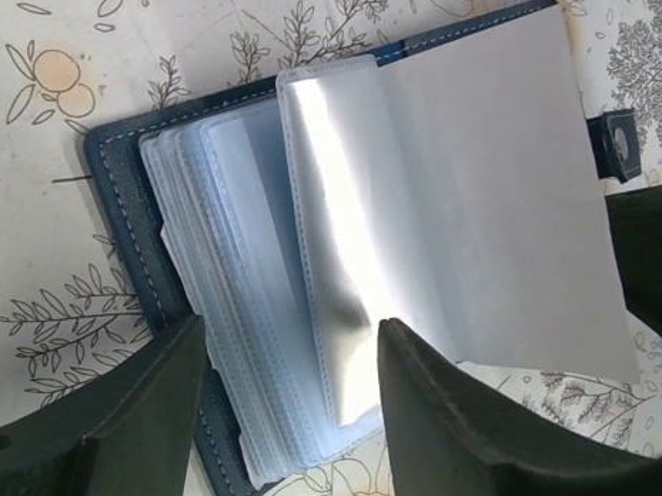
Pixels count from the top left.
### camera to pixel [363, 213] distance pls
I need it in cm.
The depth is 15.4 cm.

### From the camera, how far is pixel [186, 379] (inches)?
Depth: 4.8 in.

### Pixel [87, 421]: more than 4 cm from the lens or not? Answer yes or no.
Yes

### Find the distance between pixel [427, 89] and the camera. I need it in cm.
About 16.6 cm.

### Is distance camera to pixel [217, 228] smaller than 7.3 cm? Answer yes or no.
No

